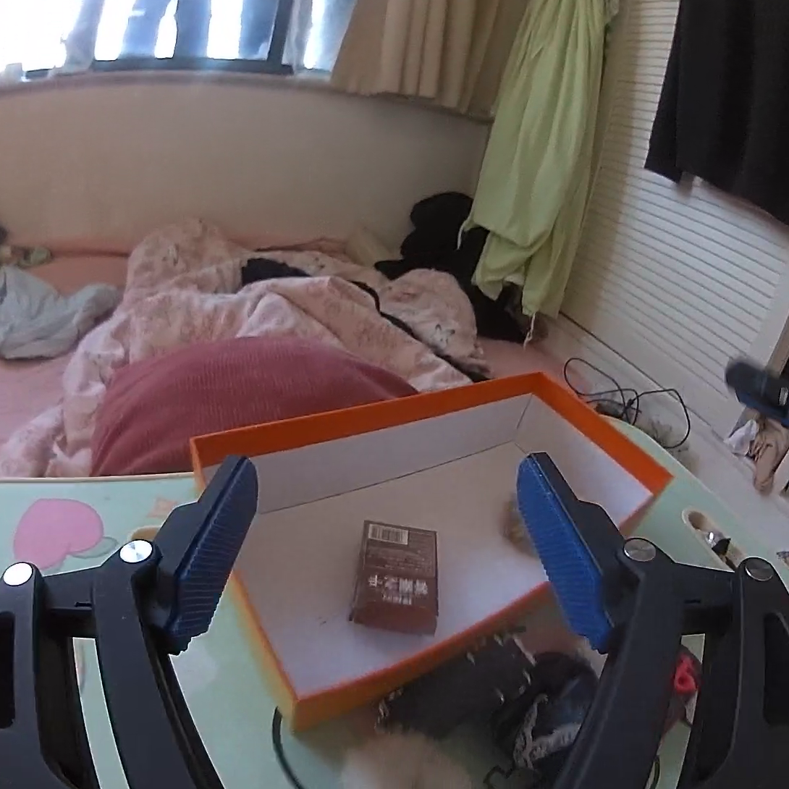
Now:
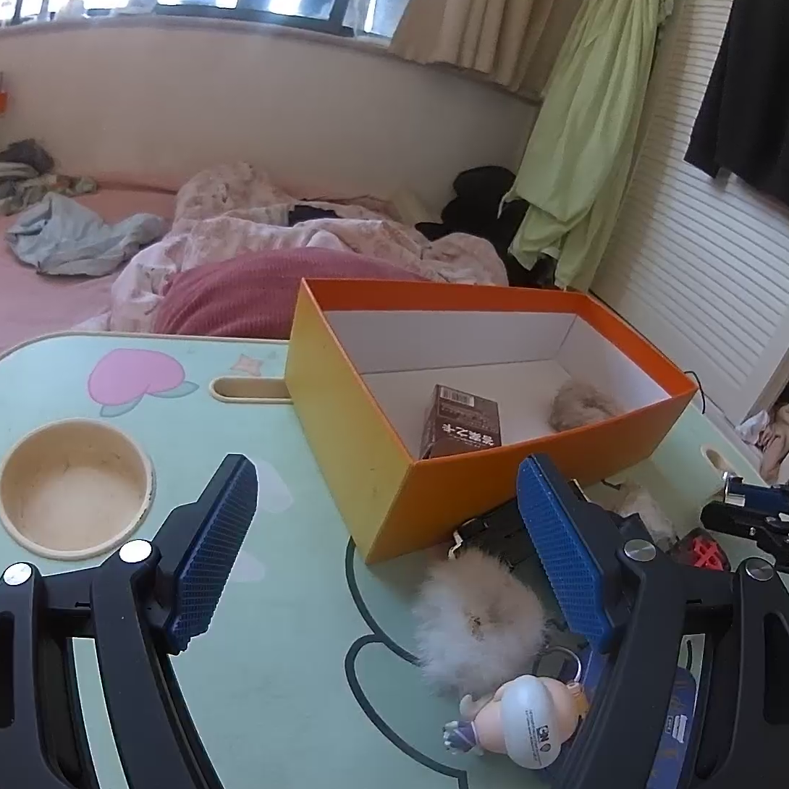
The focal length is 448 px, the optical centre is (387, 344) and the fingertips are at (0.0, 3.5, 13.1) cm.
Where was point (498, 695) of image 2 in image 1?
out of view
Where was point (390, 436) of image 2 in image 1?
[275, 660]
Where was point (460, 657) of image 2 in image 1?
out of view
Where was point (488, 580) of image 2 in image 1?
[407, 764]
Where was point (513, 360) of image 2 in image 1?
[463, 455]
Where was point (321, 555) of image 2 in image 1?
[246, 732]
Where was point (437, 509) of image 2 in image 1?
[355, 696]
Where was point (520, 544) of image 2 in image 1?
[452, 709]
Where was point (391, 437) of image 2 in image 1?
[276, 661]
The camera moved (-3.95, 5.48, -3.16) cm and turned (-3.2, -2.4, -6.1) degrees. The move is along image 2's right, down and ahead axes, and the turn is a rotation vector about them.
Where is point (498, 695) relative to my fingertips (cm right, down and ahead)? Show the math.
In image 1: out of view, so can't triangulate
Depth ~ 9.9 cm
Right of the camera ~ 3.3 cm
Down from the camera ~ 10.3 cm
From the fingertips = (right, down, depth) - fingertips = (3.3, 10.3, 9.9) - (0.0, 3.5, 13.1) = (3.3, 6.8, -3.2) cm
Between the fingers? no
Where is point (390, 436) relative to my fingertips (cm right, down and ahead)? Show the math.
In image 1: (275, 660)
Lens distortion: too large to triangulate
Depth ~ 14.4 cm
Right of the camera = (x - centre x) * depth / focal length = (390 - 387) * 14.4 / 448 = 0.1 cm
Down from the camera = (y - centre y) * depth / focal length = (436 - 344) * 14.4 / 448 = 3.0 cm
From the fingertips = (right, down, depth) - fingertips = (0.1, 3.0, 14.4) - (0.0, 3.5, 13.1) = (0.1, -0.5, 1.3) cm
Between the fingers? maybe
